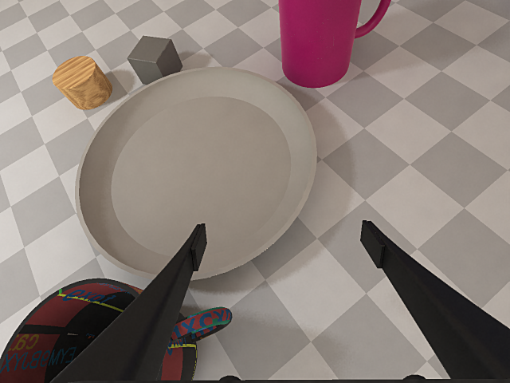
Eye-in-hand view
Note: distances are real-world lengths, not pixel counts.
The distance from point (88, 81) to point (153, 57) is 3.1 inches.
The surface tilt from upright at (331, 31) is 0°.
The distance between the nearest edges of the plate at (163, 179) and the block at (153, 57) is 0.5 inches.
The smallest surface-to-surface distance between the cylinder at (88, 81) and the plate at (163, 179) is 2.1 inches.
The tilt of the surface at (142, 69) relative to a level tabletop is 90°.
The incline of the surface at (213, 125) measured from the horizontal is 0°.
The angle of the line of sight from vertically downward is 27°.
